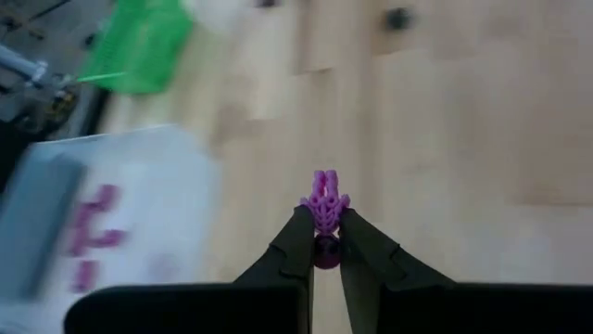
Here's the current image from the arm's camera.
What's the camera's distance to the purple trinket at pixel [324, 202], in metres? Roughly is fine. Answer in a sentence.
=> The estimated depth of the purple trinket at pixel [324, 202] from the camera is 0.10 m.
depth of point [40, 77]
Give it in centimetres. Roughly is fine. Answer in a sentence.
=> From the viewpoint of this photo, point [40, 77] is 274 cm away.
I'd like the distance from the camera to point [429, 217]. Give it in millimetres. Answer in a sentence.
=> Point [429, 217] appears at a camera distance of 205 mm.
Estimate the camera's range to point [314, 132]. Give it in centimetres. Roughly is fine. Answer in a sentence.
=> The depth of point [314, 132] is 27 cm.
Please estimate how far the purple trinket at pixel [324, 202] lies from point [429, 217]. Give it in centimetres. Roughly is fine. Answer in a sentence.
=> The real-world distance between the purple trinket at pixel [324, 202] and point [429, 217] is approximately 13 cm.
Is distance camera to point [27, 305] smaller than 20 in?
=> yes
